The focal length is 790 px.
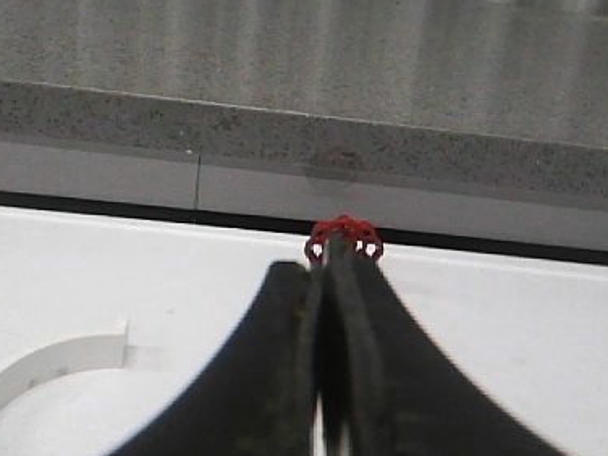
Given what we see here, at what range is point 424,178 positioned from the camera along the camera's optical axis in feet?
1.923

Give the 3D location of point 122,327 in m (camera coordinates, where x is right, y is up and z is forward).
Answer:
(-0.101, -0.055, 0.456)

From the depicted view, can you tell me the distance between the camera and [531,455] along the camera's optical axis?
72 mm

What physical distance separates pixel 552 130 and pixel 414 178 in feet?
0.357

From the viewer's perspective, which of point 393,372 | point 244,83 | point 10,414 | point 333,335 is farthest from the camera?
point 244,83

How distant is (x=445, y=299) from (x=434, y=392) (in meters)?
0.465

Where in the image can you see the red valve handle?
(346, 222)

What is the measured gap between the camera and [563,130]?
587 mm

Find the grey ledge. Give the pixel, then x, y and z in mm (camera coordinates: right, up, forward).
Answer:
(288,84), at (-12, 112, 615)

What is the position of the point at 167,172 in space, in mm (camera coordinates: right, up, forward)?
(-101, 41, 588)

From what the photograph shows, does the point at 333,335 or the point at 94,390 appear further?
the point at 94,390

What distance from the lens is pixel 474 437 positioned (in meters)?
0.074

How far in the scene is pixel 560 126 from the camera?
594 millimetres

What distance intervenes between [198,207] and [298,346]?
1.685 ft

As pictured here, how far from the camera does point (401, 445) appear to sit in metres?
0.072

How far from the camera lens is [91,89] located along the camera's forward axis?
0.549 metres

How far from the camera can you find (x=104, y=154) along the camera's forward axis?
57.9 centimetres

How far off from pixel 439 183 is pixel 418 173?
0.088ft

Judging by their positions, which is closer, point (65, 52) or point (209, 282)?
point (209, 282)
